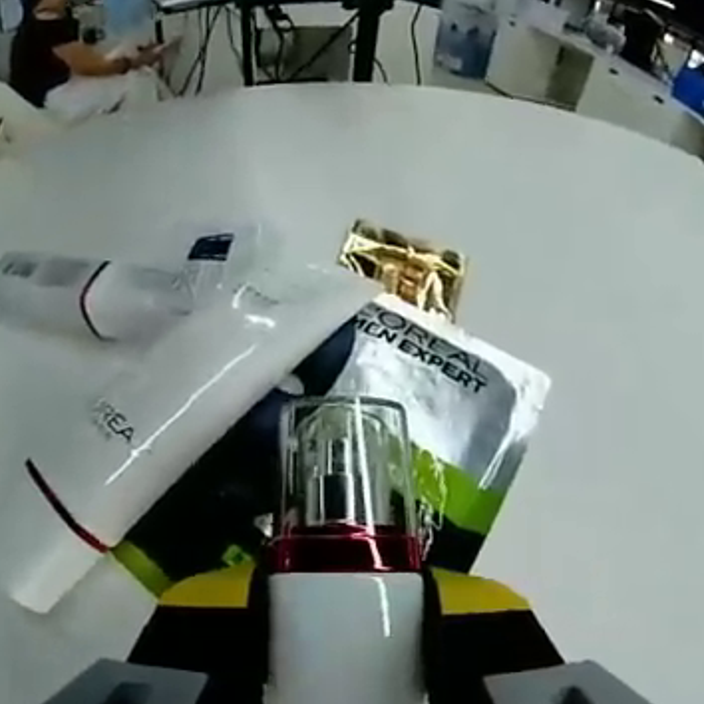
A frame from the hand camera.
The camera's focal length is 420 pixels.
Which edge of the image, left or right, should be trimmed inward to remove the long white tube while keeping the small gold foil packet at (404, 265)?
left

If the image were rotated 180 degrees, which side of the flat sachet at (444, 398) would the long white tube be on, right or left?
right

Pulled directly away from the camera, would the long white tube lead the way ahead of the small gold foil packet at (404, 265)?
no

Which of the long white tube or the small gold foil packet at (404, 265) would a ball rolled straight from the camera at constant speed hit first, if aimed at each in turn?
the long white tube

